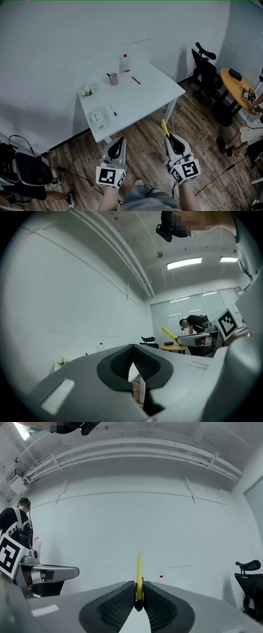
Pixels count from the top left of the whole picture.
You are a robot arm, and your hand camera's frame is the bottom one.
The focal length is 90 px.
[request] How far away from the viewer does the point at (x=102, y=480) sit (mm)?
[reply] 1486 millimetres
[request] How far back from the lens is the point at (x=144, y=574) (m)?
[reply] 0.84 metres
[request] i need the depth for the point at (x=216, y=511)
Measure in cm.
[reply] 110 centimetres
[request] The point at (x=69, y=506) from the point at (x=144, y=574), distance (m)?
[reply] 1.50 metres
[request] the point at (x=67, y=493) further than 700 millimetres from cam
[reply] Yes
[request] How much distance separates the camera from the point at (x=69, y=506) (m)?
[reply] 1.29 metres
